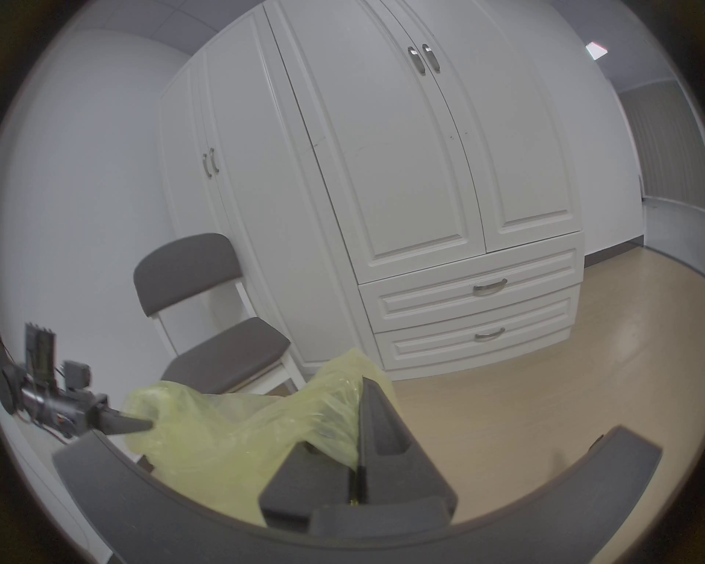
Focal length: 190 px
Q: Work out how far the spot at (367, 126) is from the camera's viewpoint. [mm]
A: 430
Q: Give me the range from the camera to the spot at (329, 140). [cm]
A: 46.1
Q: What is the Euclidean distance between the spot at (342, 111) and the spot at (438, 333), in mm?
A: 749
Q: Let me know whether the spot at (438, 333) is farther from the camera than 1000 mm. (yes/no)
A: no
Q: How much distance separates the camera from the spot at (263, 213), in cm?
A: 57.7
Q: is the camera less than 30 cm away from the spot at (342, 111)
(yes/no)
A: no
